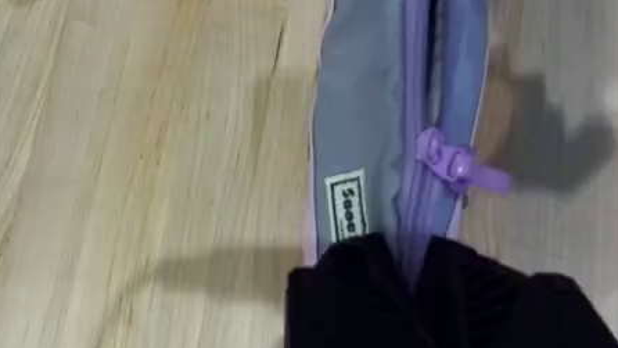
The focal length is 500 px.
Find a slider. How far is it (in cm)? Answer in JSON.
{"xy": [455, 167], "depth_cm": 18.2}
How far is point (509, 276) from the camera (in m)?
0.167
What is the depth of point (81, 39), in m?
0.314
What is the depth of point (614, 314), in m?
0.255
